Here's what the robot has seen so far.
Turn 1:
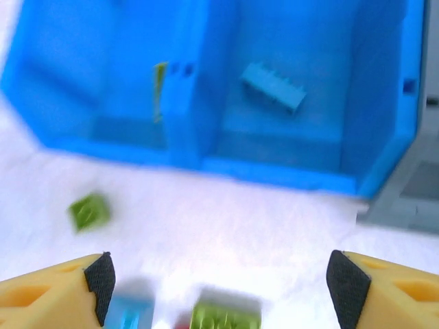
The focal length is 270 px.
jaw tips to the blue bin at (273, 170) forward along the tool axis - 132 millimeters.
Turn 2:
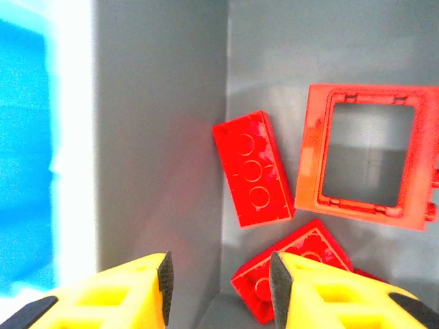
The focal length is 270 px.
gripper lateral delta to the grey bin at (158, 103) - 26 millimeters to the left.
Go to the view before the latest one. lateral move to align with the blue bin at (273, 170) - 46 millimeters to the right.
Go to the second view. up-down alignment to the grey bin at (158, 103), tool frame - 47 millimeters up.
